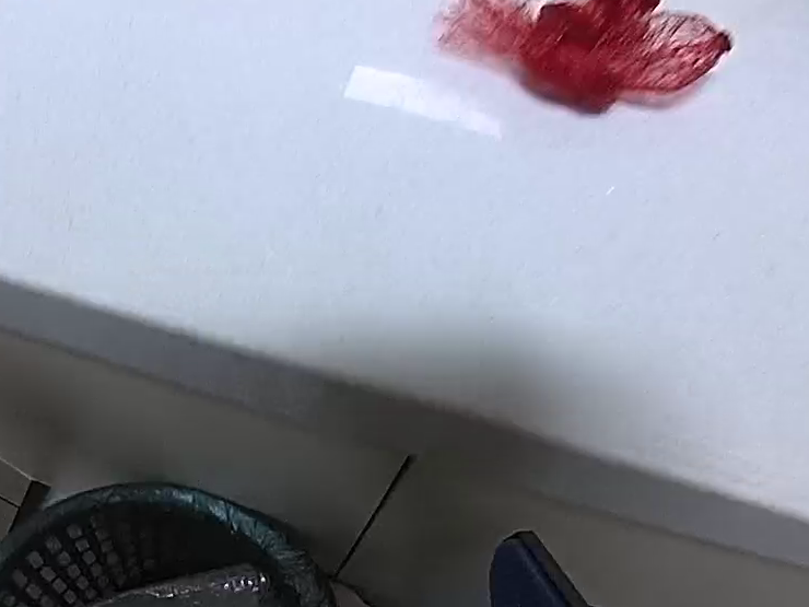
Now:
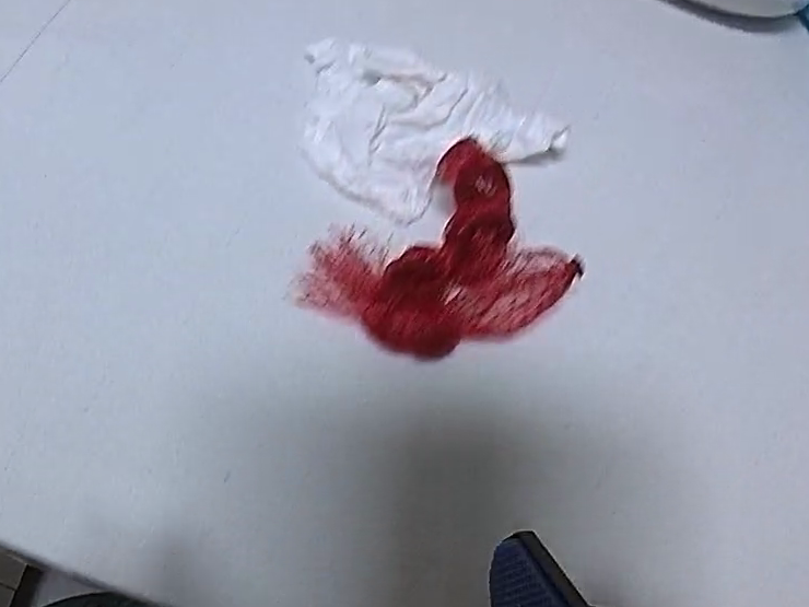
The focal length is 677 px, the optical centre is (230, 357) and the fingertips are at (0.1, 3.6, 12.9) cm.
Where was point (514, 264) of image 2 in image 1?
[662, 31]
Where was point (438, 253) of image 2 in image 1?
[586, 9]
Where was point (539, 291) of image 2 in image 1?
[692, 58]
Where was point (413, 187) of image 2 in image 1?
out of view
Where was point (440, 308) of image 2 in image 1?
[596, 60]
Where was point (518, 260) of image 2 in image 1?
[667, 27]
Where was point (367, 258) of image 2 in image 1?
[515, 3]
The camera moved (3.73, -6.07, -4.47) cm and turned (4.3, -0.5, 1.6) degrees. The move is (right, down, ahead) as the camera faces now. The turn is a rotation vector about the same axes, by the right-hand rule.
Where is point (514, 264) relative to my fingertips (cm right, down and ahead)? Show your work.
Same point in image 1: (662, 31)
Lens distortion: too large to triangulate
Depth by eye ≈ 20.9 cm
Right of the camera ≈ 9.4 cm
Down from the camera ≈ -3.1 cm
Offset = (right, down, depth) − fingertips = (9.4, -3.1, 20.9) − (0.1, 3.6, 12.9) = (9.3, -6.7, 8.0) cm
Is that point where the fingertips would close? no
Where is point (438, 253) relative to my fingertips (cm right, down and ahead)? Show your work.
Same point in image 1: (586, 9)
Lens distortion: too large to triangulate
Depth by eye ≈ 21.5 cm
Right of the camera ≈ 6.9 cm
Down from the camera ≈ -3.4 cm
Offset = (right, down, depth) − fingertips = (6.9, -3.4, 21.5) − (0.1, 3.6, 12.9) = (6.8, -7.0, 8.6) cm
Is that point where the fingertips would close? no
